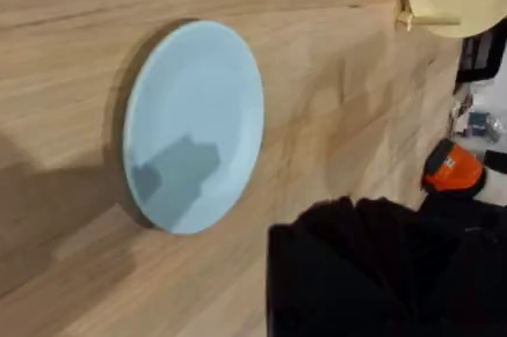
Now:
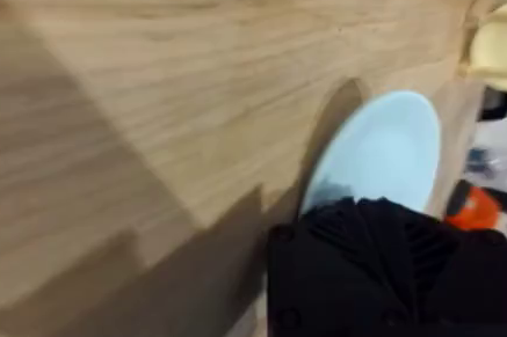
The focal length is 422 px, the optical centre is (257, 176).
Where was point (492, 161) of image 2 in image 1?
[494, 124]
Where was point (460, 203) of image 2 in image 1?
[441, 161]
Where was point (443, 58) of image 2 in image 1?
[364, 5]
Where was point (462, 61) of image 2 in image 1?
[401, 11]
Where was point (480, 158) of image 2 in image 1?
[485, 121]
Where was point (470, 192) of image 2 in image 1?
[451, 152]
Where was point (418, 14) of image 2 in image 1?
out of view
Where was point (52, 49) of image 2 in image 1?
out of view
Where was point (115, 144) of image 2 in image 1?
out of view
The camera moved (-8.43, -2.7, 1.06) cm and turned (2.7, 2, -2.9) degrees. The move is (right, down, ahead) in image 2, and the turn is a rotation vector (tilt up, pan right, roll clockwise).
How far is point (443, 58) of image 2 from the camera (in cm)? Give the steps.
Match in image 1: (364, 5)
Lens distortion: small
With the camera's turn undone = (364, 5) rotated by (-2.7, -2, 2.9) degrees = (355, 34)
Shift in x = 355 − 443 = -88 px
Pixels from centre = 355 − 257 = 98 px
Depth = (focal length × move right − pixels from centre × move ahead) / shift = (422 × (-8.43) − 98 × 1.06) / (-88) = (-3557.46 − 103.88) / (-88) = -3661.34 / (-88) = 41.6 cm
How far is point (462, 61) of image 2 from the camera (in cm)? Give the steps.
Match in image 1: (401, 11)
Lens distortion: small
With the camera's turn undone = (401, 11) rotated by (-2.7, -2, 2.9) degrees = (390, 42)
Shift in x = 390 − 462 = -72 px
Pixels from centre = 390 − 257 = 133 px
Depth = (focal length × move right − pixels from centre × move ahead) / shift = (422 × (-8.43) − 133 × 1.06) / (-72) = (-3557.46 − 140.98) / (-72) = -3698.44 / (-72) = 51.4 cm
